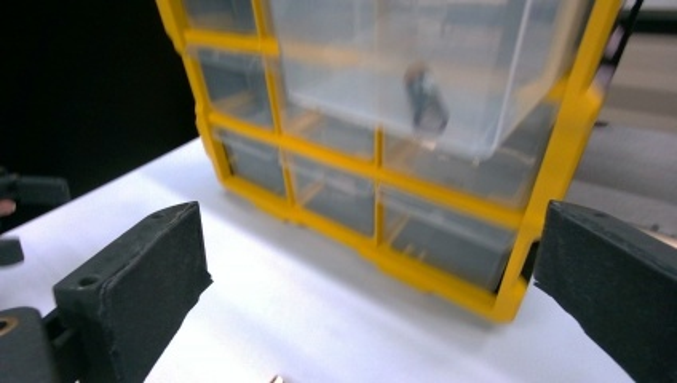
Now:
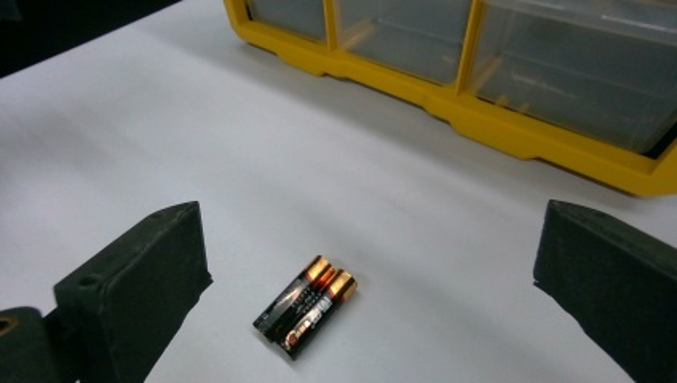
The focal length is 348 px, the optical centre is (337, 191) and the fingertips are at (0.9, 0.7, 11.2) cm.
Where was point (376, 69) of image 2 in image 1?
[322, 222]
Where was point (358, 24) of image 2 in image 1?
[309, 186]
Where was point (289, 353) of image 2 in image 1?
out of view
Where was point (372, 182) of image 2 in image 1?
[318, 314]
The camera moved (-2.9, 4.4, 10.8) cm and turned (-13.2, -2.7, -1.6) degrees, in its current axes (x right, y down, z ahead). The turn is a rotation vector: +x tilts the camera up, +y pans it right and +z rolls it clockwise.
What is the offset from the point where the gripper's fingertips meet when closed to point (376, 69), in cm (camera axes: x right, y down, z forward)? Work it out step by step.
Same point in image 1: (322, 222)
Lens distortion: small
With the camera's turn undone = (322, 222) rotated by (13.2, 2.7, 1.6) degrees = (339, 141)
Disparity in y = 141 - 69 = 72 px
Pixels from centre = 141 - 191 = -50 px
Depth = (focal length * move down - pixels from centre * move ahead) / disparity = (348 * 4.4 - (-50) * 10.8) / 72 = (1531.2 - (-540)) / 72 = 2071.2 / 72 = 28.8 cm
Right of the camera = (x - centre x) * depth / focal length = (376 - 337) * 28.8 / 348 = 3.2 cm
Down from the camera = (y - centre y) * depth / focal length = (69 - 191) * 28.8 / 348 = -10.1 cm
From the fingertips = (right, down, depth) - fingertips = (3.2, -10.1, 28.8) - (0.9, 0.7, 11.2) = (2.3, -10.8, 17.6) cm
Between the fingers? no
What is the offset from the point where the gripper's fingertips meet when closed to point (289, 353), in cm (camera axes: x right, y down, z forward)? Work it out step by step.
Same point in image 1: out of view, so can't triangulate
Depth by eye: about 16.1 cm
Right of the camera = (x - centre x) * depth / focal length = (289 - 337) * 16.1 / 348 = -2.2 cm
Down from the camera = (y - centre y) * depth / focal length = (353 - 191) * 16.1 / 348 = 7.5 cm
From the fingertips = (right, down, depth) - fingertips = (-2.2, 7.5, 16.1) - (0.9, 0.7, 11.2) = (-3.1, 6.8, 4.9) cm
Between the fingers? no
